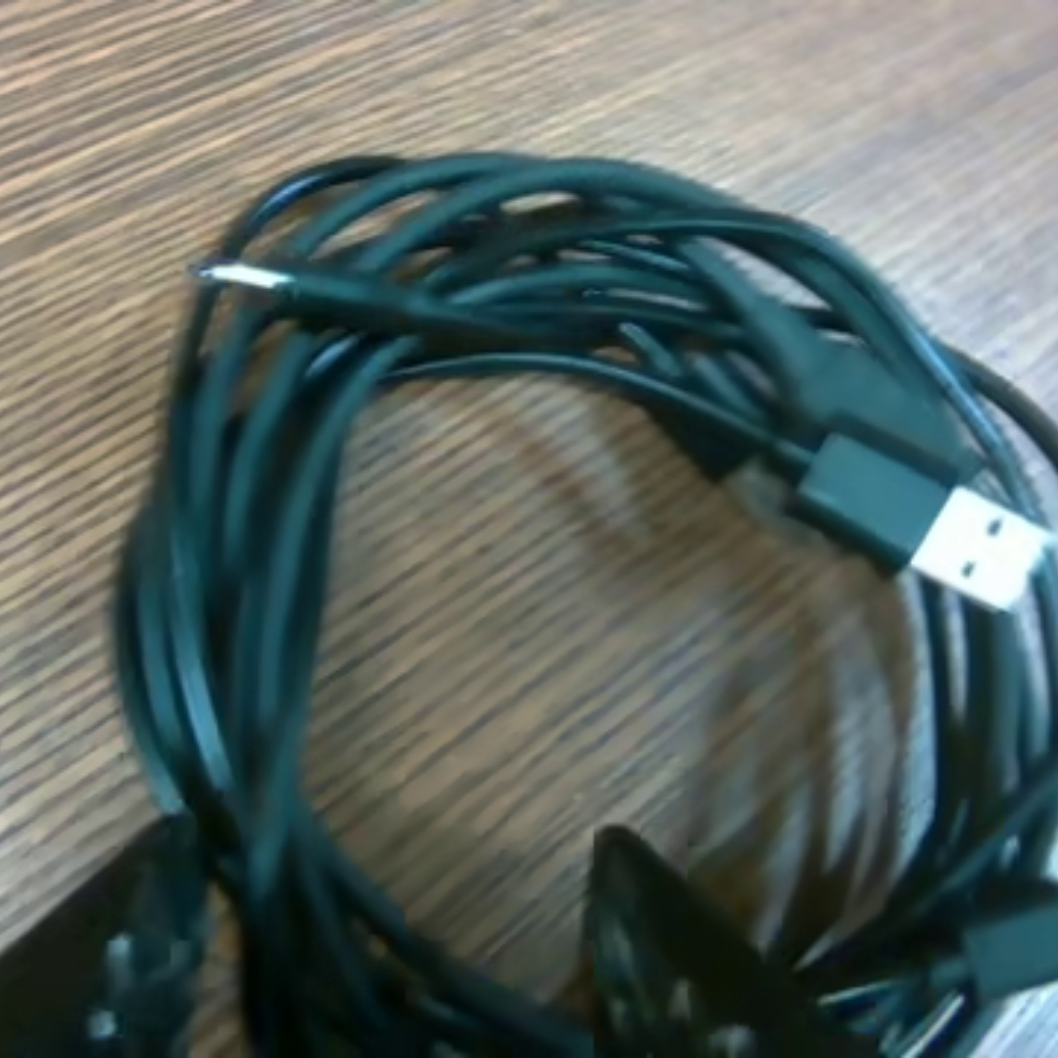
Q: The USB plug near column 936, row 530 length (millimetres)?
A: It measures roughly 28 mm.
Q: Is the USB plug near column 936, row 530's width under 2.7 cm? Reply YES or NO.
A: YES.
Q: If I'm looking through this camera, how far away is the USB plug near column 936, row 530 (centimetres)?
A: Roughly 10.8 cm from the viewpoint.
